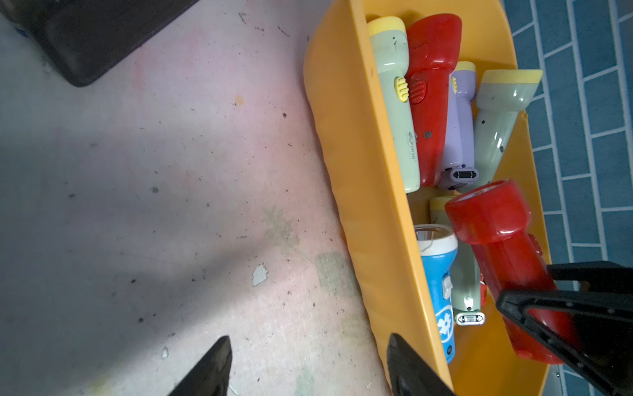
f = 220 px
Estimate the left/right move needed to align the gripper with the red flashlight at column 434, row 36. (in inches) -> I'd say 4.0 inches to the right.
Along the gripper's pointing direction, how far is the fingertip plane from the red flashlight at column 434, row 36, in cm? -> Estimated 15.6 centimeters.
